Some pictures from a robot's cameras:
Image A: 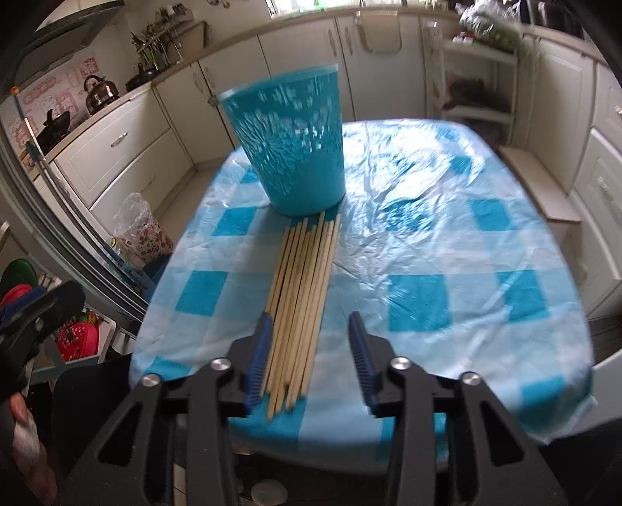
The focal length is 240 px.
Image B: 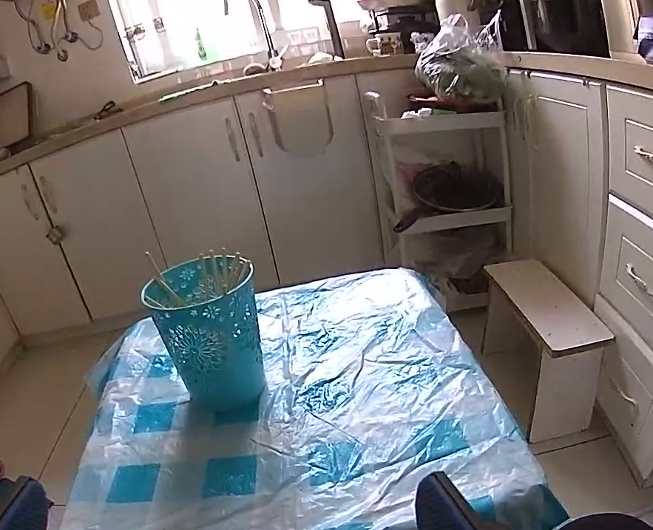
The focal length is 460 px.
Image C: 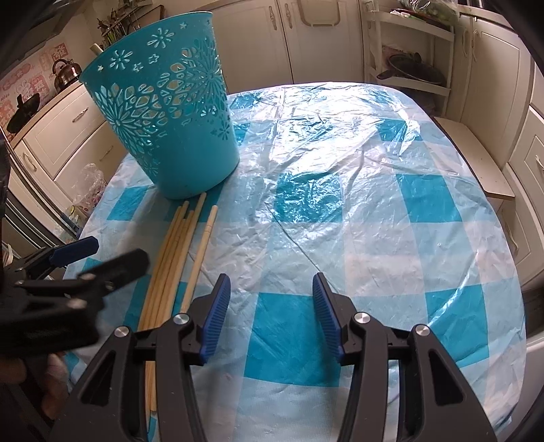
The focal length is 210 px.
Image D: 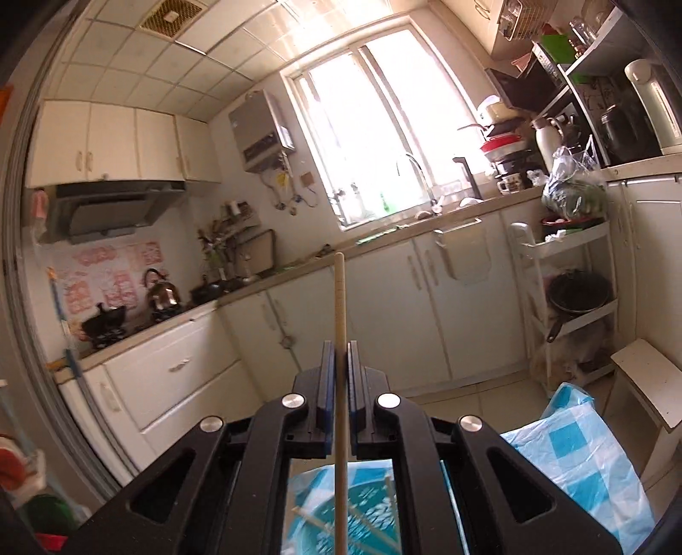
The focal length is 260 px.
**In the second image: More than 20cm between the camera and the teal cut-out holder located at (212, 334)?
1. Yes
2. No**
1.

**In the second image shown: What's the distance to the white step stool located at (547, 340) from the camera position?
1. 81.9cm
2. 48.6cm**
1.

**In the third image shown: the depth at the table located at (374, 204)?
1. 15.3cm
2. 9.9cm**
1.

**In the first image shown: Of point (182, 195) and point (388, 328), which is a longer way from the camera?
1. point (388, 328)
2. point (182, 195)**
2.

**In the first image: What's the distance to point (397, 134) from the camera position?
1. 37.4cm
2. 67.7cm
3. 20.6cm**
1.

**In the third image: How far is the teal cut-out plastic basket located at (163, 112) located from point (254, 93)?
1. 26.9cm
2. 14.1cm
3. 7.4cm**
1.

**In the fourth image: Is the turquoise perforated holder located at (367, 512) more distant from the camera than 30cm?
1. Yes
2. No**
2.

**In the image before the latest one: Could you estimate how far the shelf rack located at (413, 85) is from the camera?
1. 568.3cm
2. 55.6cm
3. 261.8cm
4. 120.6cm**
2.

